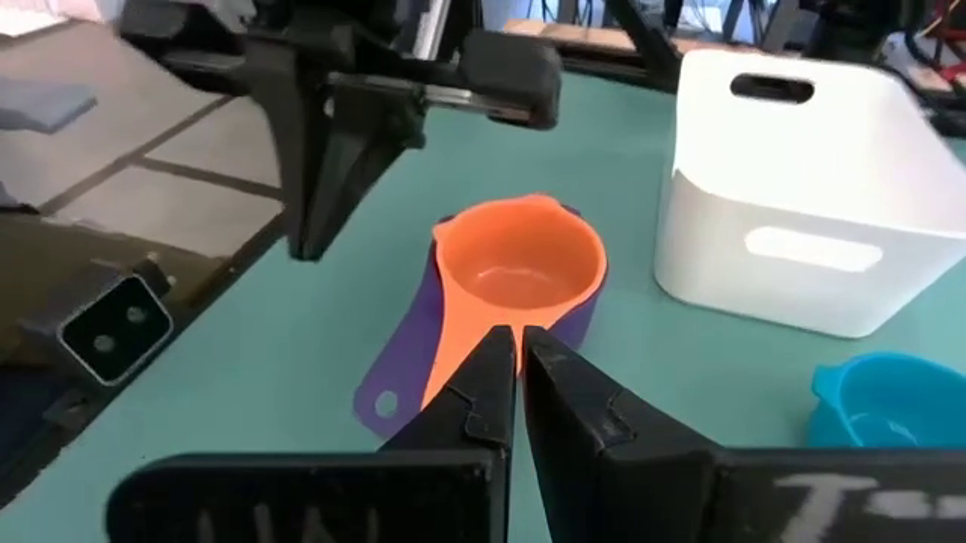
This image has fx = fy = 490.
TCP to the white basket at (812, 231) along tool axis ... 12cm
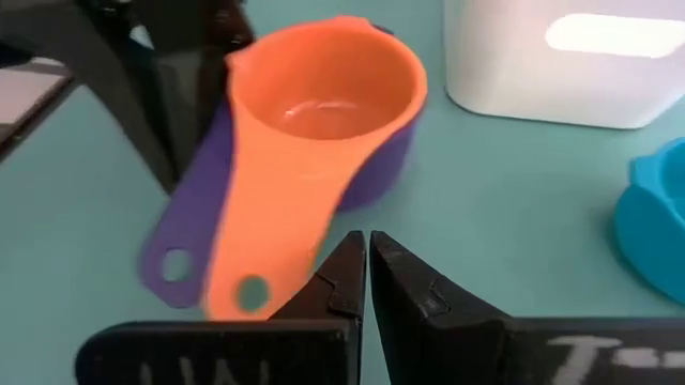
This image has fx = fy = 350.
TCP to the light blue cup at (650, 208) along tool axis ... 3cm
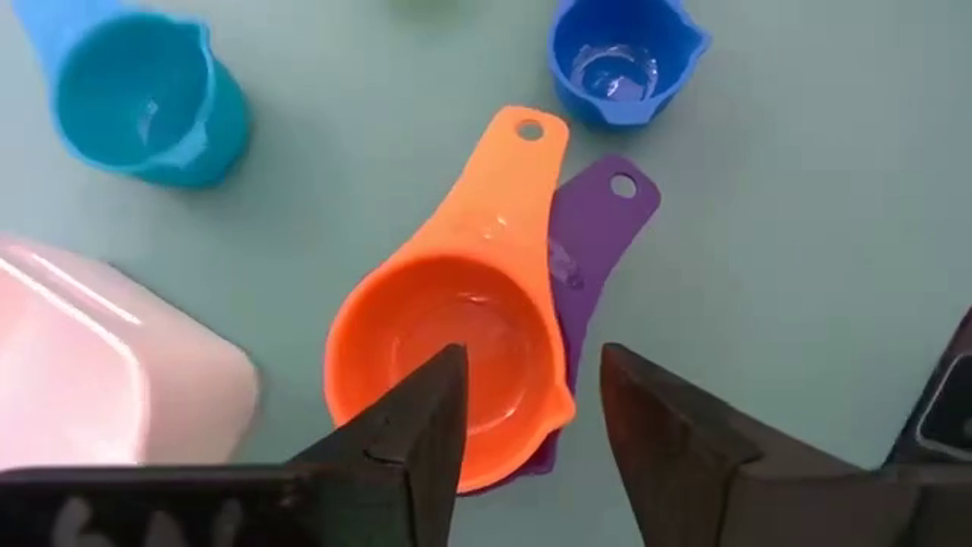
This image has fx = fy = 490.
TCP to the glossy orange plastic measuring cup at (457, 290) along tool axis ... 6cm
